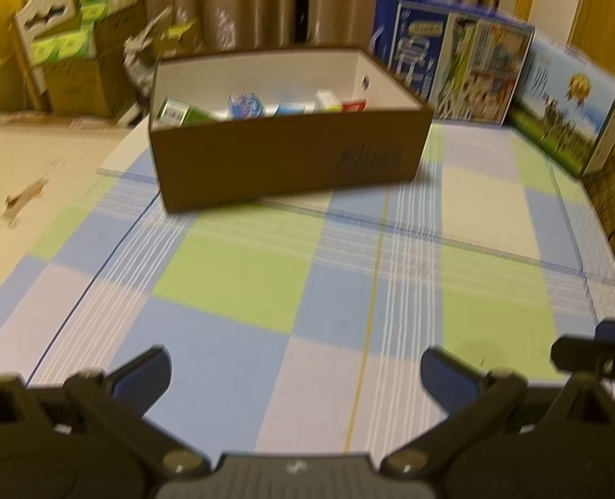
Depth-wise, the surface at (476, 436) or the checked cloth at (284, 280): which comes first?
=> surface at (476, 436)
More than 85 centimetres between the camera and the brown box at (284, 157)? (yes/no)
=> no
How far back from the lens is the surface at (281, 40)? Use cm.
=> 150.4
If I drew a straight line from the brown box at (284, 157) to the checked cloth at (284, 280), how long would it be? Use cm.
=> 14.4
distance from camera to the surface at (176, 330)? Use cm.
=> 33.6
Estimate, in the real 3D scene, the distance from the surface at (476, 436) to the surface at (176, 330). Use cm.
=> 31.4
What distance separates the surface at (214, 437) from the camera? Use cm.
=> 27.1
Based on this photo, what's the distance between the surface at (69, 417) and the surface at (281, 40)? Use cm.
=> 172.2
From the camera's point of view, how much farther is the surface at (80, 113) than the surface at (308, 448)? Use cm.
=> 86.9
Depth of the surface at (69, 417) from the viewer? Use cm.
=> 7.6
